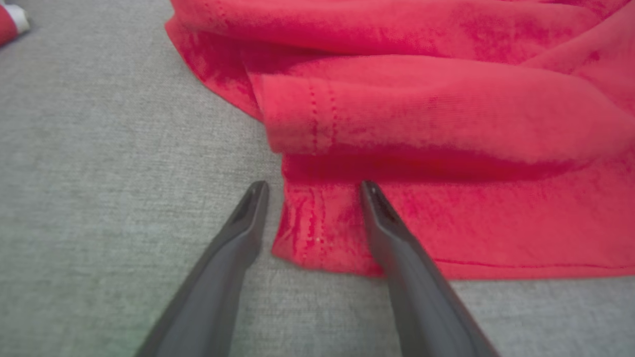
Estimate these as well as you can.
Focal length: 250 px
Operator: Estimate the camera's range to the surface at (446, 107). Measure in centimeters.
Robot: Estimated at 7.8cm.
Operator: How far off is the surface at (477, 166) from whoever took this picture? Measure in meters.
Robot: 0.095m.
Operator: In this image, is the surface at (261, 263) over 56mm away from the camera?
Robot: yep
